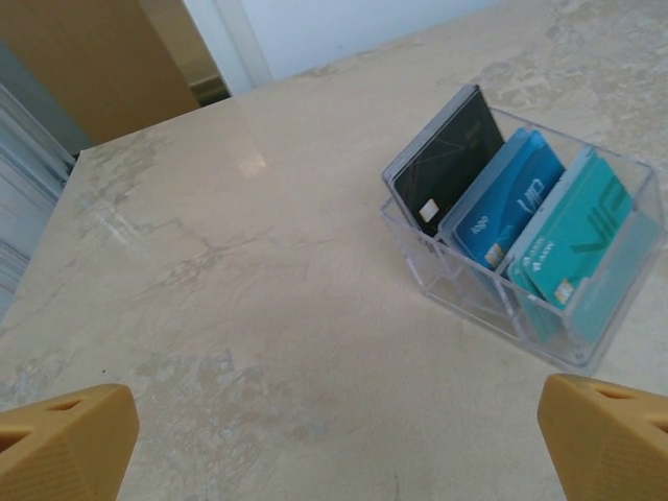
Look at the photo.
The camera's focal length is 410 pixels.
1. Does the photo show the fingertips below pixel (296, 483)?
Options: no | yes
no
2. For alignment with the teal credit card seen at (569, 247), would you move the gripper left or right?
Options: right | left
right
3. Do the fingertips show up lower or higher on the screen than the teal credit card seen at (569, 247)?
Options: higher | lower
lower
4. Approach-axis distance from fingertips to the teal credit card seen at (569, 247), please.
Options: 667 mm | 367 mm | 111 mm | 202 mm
111 mm
